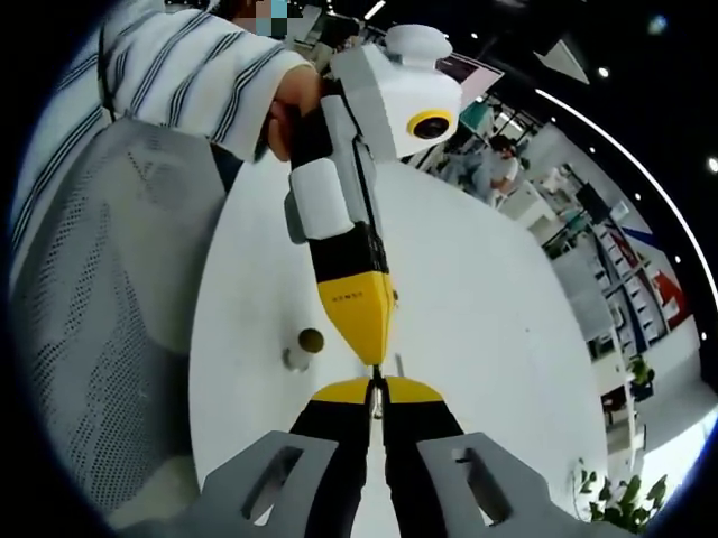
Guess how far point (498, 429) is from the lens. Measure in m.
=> Approximately 0.26 m.
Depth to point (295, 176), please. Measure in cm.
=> Approximately 9 cm.
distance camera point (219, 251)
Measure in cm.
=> Approximately 23 cm.
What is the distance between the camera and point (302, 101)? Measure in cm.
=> Approximately 10 cm.
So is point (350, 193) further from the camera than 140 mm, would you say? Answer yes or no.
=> No.
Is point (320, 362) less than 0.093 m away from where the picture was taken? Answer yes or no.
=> No.
